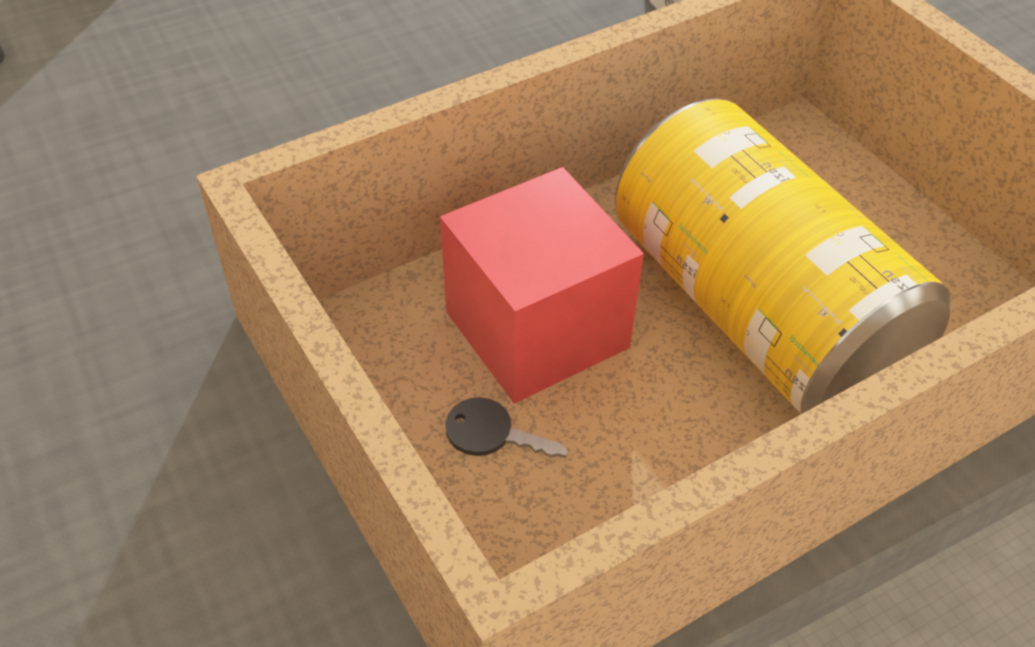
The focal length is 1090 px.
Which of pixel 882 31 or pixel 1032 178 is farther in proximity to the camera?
pixel 882 31

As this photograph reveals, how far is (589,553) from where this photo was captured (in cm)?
28.7

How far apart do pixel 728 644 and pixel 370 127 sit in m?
0.219

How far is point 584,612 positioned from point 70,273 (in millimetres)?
275

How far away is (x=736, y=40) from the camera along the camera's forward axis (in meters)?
0.470

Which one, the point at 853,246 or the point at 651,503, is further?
the point at 853,246

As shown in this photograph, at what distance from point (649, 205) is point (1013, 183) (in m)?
0.151

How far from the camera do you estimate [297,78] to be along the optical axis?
538 millimetres

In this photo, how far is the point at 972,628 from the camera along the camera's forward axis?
129.1 centimetres

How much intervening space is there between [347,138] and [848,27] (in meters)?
0.236

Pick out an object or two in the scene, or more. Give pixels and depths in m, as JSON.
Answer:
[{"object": "can", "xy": [775, 254], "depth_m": 0.376}]

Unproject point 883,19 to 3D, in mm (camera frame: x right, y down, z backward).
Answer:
(156, -130, -463)

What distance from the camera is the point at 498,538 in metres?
0.371

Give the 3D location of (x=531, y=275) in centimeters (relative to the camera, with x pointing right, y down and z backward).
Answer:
(0.5, -1.7, -37.7)

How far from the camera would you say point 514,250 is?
0.385 meters

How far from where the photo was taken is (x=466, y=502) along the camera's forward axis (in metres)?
0.379

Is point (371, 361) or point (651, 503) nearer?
point (651, 503)

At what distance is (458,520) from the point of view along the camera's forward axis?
29.3 centimetres
